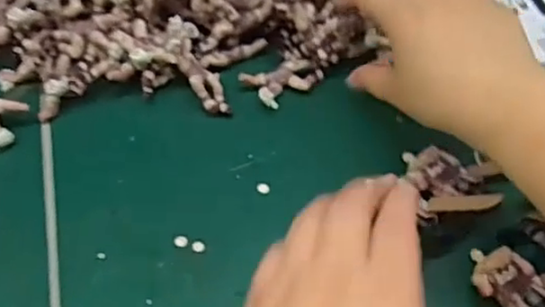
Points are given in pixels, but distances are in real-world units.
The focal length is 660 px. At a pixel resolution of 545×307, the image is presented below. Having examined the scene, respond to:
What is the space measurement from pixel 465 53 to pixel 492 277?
121 millimetres

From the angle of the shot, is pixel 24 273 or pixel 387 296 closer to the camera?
pixel 387 296

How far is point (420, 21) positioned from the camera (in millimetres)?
354

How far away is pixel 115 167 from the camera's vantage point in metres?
0.417

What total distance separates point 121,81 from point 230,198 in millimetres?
116

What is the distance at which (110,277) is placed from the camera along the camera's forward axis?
36.9 centimetres

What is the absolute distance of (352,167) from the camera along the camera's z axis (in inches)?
16.32

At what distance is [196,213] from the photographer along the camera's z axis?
39.6cm

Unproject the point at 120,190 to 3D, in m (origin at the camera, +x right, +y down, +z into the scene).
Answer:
(-0.094, 0.023, 0.407)

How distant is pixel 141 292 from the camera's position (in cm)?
36.3

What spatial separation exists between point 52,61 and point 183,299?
195 millimetres

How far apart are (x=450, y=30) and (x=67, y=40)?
25.6 centimetres

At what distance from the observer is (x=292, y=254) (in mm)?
280

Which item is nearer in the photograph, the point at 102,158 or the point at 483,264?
the point at 483,264

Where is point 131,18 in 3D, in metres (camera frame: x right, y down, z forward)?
(-0.097, -0.093, 0.452)

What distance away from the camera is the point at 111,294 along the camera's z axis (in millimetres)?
362

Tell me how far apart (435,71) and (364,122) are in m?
0.096

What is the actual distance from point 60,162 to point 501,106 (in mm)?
266

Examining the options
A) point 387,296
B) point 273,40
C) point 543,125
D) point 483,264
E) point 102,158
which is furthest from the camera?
point 273,40

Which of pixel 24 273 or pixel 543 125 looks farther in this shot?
pixel 24 273

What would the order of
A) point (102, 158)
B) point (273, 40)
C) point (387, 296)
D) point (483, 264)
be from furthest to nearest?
point (273, 40)
point (102, 158)
point (483, 264)
point (387, 296)

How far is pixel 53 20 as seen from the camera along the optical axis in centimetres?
46.0

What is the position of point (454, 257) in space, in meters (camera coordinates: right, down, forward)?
(0.103, 0.059, 0.370)
